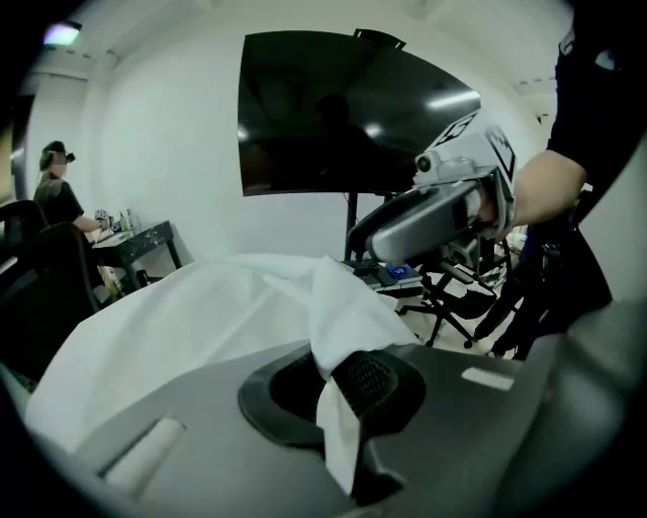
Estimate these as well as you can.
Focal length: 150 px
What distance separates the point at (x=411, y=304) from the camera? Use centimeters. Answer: 131.6
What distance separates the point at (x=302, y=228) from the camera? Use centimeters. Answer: 102.9
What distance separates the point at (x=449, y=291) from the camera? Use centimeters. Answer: 80.2
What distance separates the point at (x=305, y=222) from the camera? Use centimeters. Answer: 101.2
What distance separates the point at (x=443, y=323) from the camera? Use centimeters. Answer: 107.9
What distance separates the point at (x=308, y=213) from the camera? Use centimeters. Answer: 98.9
